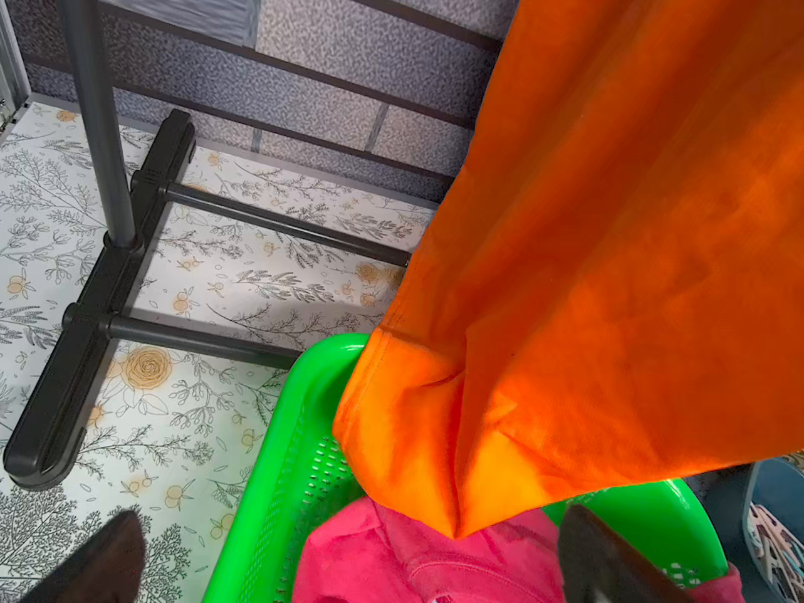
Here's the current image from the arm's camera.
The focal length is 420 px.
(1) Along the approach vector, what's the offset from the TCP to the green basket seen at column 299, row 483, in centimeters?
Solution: approximately 18.7 cm
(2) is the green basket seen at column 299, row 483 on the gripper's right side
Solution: no
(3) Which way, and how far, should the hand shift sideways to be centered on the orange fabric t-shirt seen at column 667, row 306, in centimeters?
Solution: 12.7 cm right
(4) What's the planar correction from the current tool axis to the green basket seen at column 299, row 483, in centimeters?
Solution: 3.9 cm left / 21.3 cm down
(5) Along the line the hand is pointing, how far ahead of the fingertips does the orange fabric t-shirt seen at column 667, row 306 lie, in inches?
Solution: approximately 3.3 in
